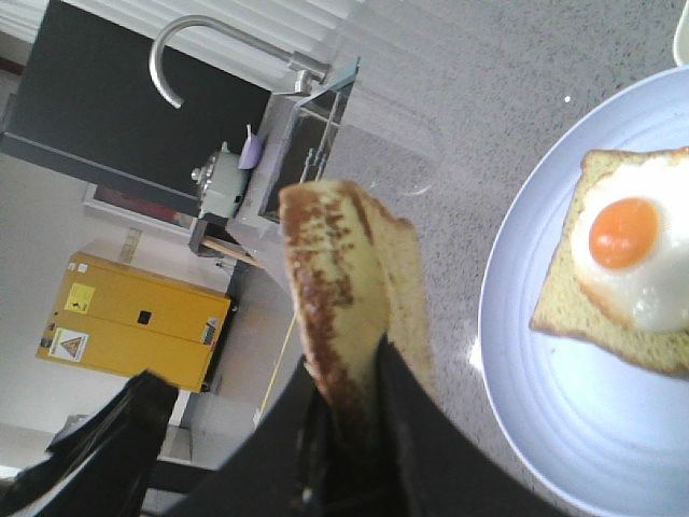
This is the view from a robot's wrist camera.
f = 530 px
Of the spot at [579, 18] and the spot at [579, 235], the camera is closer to the spot at [579, 235].
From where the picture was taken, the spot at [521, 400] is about 32 cm away.
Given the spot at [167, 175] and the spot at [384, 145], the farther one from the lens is the spot at [167, 175].
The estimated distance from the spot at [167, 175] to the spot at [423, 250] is 169 cm.
